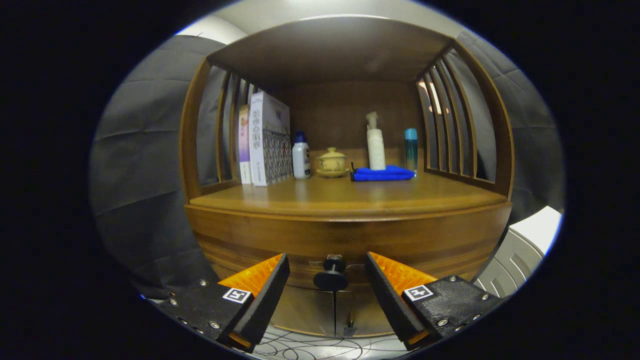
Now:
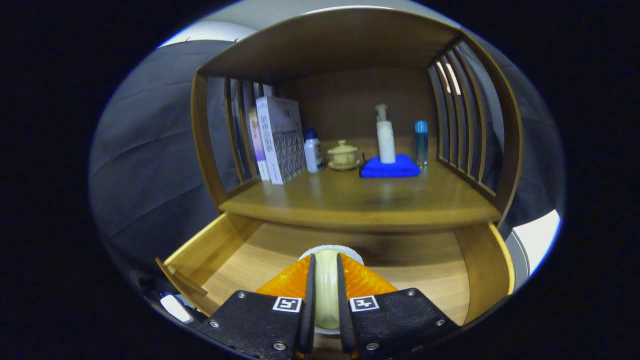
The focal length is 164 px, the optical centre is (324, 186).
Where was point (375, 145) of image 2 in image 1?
[365, 154]
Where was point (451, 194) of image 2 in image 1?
[451, 189]
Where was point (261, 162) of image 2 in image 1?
[244, 163]
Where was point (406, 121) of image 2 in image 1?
[393, 134]
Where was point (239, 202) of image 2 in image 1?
[215, 198]
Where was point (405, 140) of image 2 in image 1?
[393, 151]
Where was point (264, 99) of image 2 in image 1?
[260, 94]
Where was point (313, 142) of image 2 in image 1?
[302, 145]
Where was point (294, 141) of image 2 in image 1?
[282, 145]
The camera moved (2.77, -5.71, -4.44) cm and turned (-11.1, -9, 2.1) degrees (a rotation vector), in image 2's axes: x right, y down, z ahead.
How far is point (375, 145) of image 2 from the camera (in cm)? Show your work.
In image 1: (365, 154)
Lens distortion: too large to triangulate
Depth by eye ~ 47.6 cm
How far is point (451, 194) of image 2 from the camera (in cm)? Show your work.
In image 1: (451, 189)
Lens distortion: too large to triangulate
Depth by eye ~ 22.4 cm
